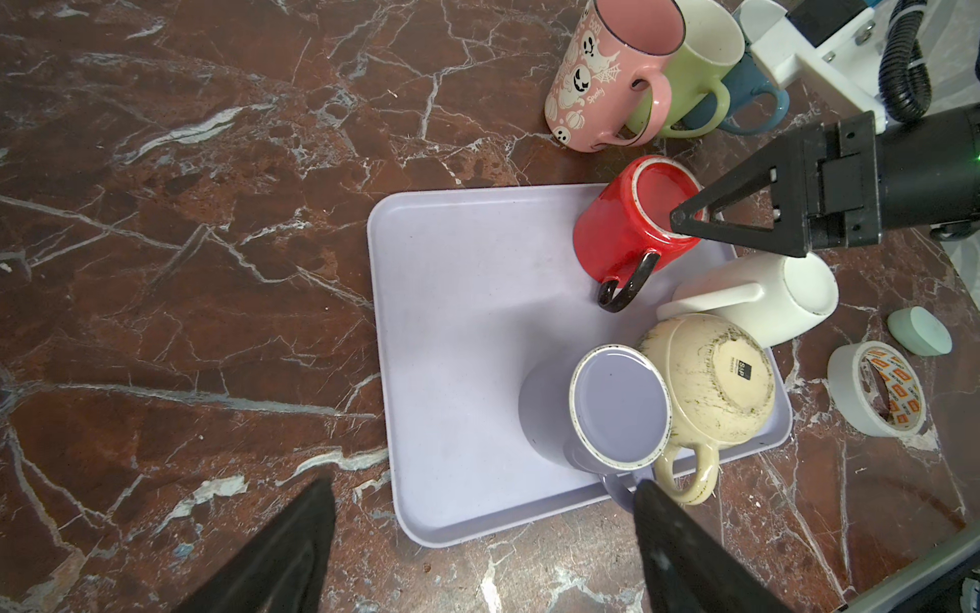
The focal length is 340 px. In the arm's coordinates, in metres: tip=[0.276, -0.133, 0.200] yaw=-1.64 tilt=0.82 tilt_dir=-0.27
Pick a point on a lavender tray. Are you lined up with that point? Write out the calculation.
Lavender tray: at (451, 319)
Going straight down, the gripper lands at: (435, 457)
Error right in the image ~ 0.009 m
Error up in the image ~ 0.105 m
Image right, in the arm's axes = (cos(yaw), sin(yaw)) = (cos(-1.64), sin(-1.64)) = (-0.069, -0.998)
Image up, in the arm's axes = (-sin(yaw), cos(yaw)) = (0.998, -0.069)
Move = error right * image right + error up * image up = 0.009 * (-0.069, -0.998) + 0.105 * (0.998, -0.069) = (0.104, -0.016) m
Goal = tip + move = (0.276, -0.133) + (0.104, -0.016) = (0.380, -0.149) m
Length of the move = sqrt(0.104**2 + (-0.016)**2) = 0.105 m
Lined up (within 0.02 m)? 0.105 >= 0.02, so no
